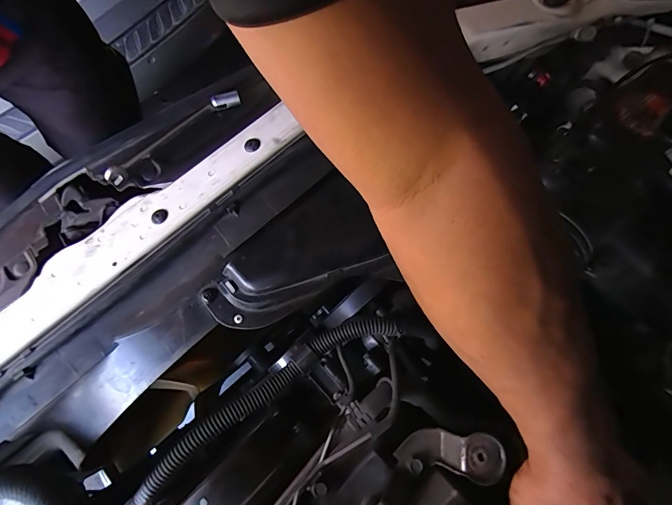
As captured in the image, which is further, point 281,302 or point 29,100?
point 29,100

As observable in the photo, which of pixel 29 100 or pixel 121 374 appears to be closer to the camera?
pixel 121 374

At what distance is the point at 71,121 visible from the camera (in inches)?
24.24

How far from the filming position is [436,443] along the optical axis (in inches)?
14.01

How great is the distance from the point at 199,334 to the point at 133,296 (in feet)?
0.253

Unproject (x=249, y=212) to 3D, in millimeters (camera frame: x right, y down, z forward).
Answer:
(-92, -42, 417)

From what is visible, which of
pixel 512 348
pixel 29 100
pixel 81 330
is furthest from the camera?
pixel 29 100

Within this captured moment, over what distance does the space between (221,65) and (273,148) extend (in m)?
1.168

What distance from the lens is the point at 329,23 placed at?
159 mm

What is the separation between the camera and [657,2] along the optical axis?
1.585ft

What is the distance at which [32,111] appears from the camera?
58.7cm

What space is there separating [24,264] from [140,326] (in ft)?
0.616

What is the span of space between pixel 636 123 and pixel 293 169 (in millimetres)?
360

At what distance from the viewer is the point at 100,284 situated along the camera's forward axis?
0.419 metres

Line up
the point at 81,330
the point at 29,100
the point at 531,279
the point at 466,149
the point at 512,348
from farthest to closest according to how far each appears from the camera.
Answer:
the point at 29,100 → the point at 81,330 → the point at 512,348 → the point at 531,279 → the point at 466,149

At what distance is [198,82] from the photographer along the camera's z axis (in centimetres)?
145.5

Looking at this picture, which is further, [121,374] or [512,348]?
[121,374]

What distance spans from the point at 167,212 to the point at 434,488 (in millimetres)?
384

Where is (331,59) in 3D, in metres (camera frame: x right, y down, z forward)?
(-0.002, -0.082, 0.167)

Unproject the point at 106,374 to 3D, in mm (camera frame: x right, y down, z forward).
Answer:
(-224, 119, 384)

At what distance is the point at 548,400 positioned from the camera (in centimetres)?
24.2

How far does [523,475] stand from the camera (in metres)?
0.287

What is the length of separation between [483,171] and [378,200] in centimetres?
5.5
